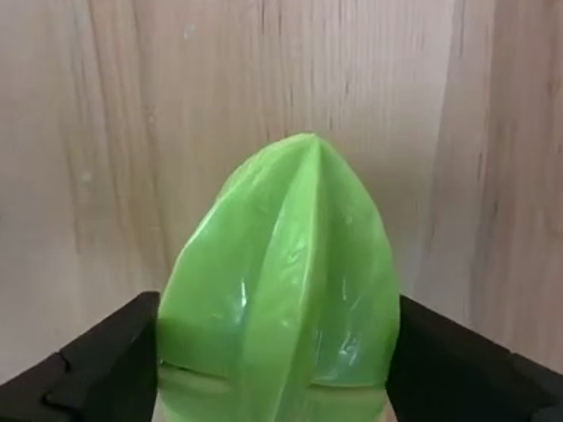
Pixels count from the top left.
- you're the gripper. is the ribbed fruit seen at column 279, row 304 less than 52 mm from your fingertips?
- yes
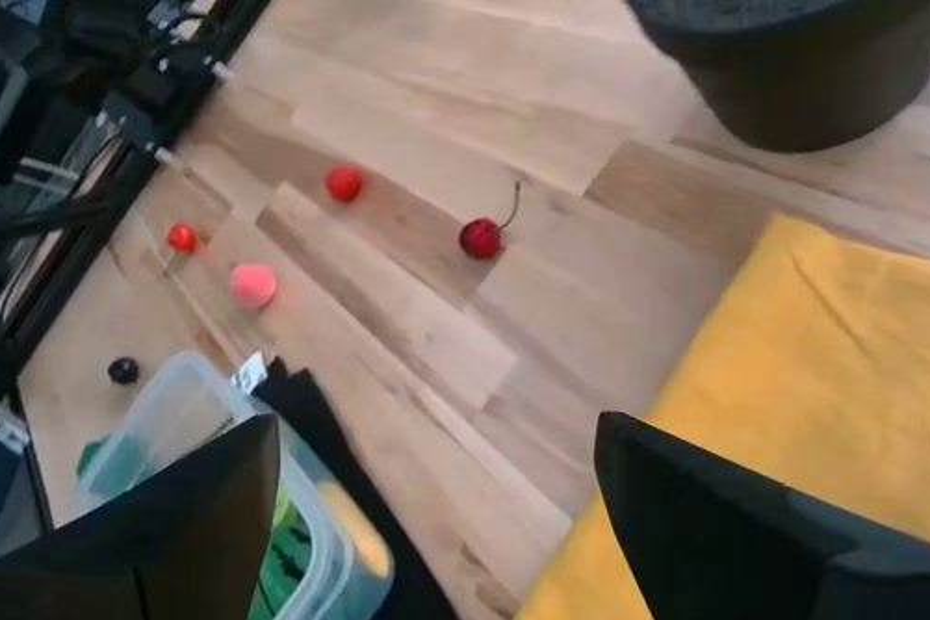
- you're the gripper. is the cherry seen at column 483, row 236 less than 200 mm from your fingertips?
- no
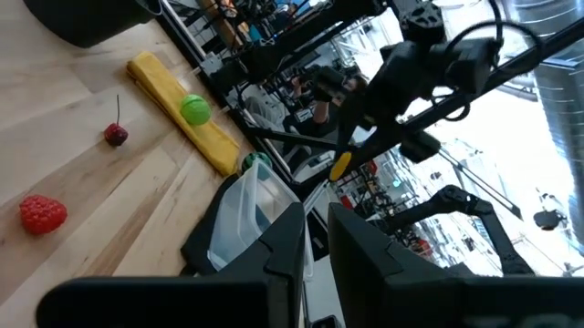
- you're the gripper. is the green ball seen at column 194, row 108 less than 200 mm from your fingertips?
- no
